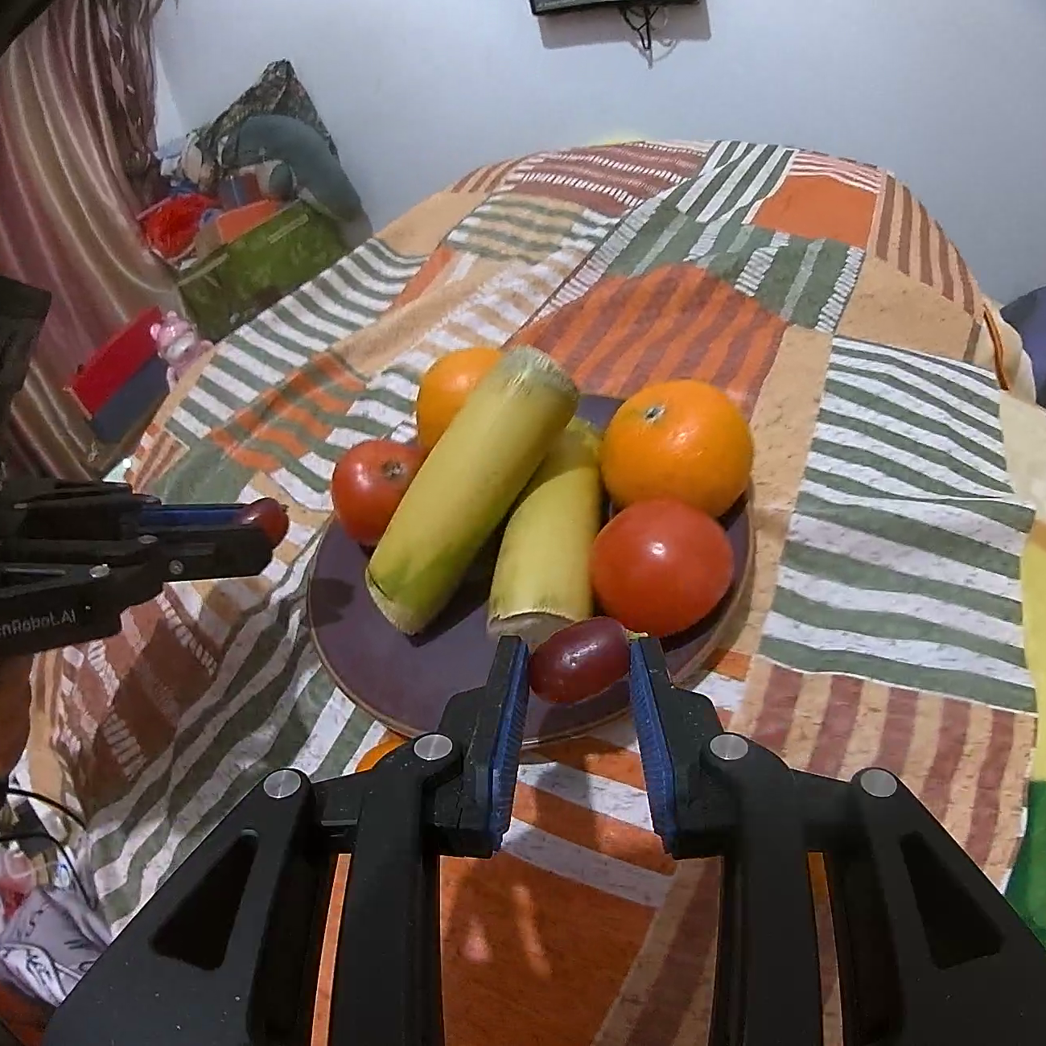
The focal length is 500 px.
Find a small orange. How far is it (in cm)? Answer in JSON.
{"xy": [679, 441], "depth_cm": 17.6}
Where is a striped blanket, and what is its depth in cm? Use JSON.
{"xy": [934, 623], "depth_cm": 16.7}
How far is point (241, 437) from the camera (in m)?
0.308
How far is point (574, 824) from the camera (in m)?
0.140
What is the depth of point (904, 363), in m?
0.255
